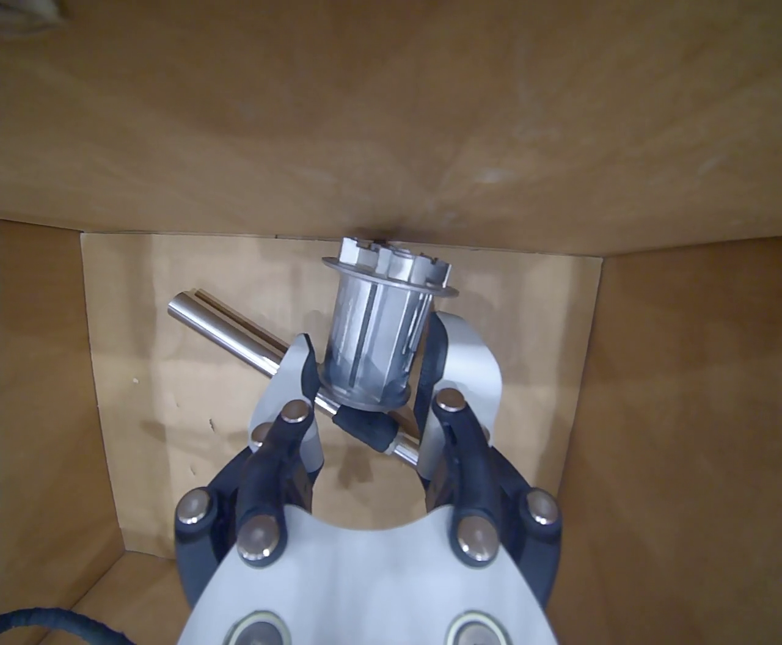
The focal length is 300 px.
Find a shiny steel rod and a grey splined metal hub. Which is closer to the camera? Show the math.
Shiny steel rod: pixel (224, 322), depth ≈ 15.4 cm
Grey splined metal hub: pixel (380, 322), depth ≈ 11.3 cm
Compare the depths: 11.3 < 15.4
Answer: grey splined metal hub
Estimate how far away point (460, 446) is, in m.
0.069
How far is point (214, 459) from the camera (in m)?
0.179
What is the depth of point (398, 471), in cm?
17.3
